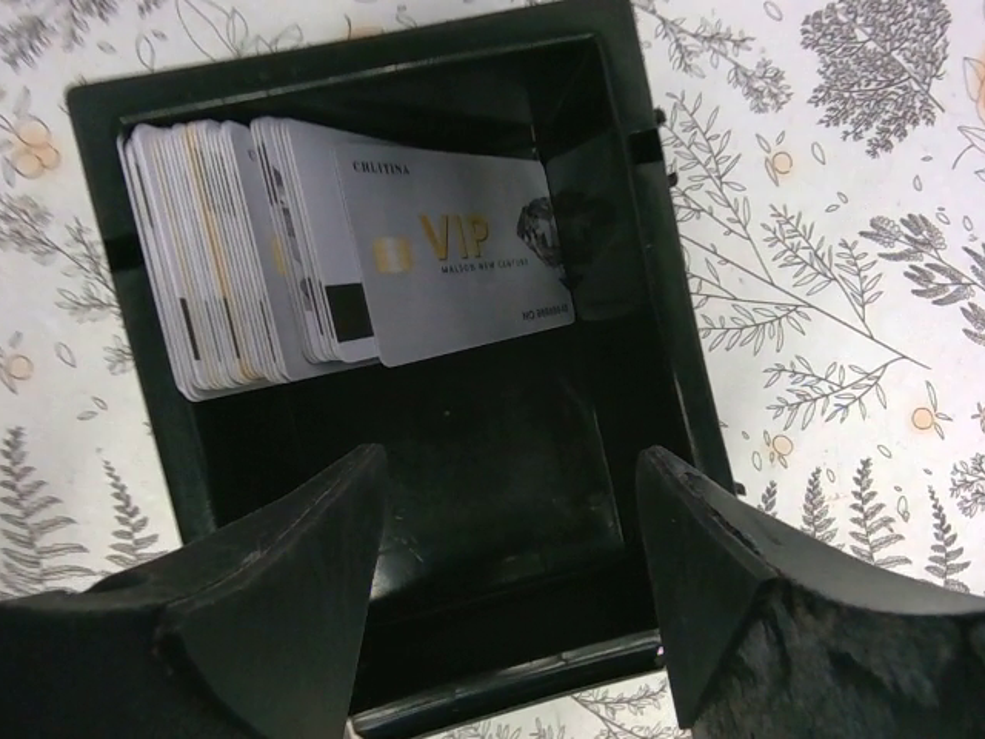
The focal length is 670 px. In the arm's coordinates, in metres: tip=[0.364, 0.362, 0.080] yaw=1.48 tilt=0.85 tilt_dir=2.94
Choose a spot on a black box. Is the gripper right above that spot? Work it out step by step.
Black box: pixel (514, 424)
Spot straight below the gripper: (485, 425)
Gap right in the picture ≈ 0.010 m
Gap up in the picture ≈ 0.001 m
Picture right, in the arm's axes = (cos(yaw), sin(yaw)) = (cos(1.48), sin(1.48)) = (0.091, 0.996)
Picture up, in the arm's axes = (-sin(yaw), cos(yaw)) = (-0.996, 0.091)
Move = gap right * picture right + gap up * picture up = 0.010 * (0.091, 0.996) + 0.001 * (-0.996, 0.091) = (0.000, 0.010) m
Target = tip + move = (0.364, 0.362) + (0.000, 0.010) = (0.364, 0.372) m
Distance to move = sqrt(0.000^2 + 0.010^2) = 0.010 m
Lined up (within 0.02 m)? 0.010 < 0.02, so yes
